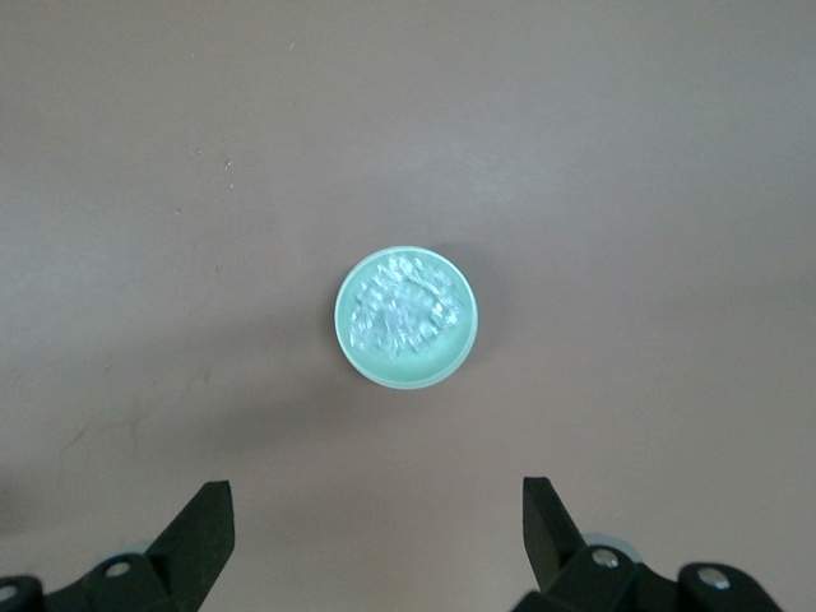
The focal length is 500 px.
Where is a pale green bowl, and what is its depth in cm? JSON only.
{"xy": [409, 370], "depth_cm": 49.1}
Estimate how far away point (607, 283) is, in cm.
51.3
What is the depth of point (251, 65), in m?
0.48
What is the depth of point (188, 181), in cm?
49.2
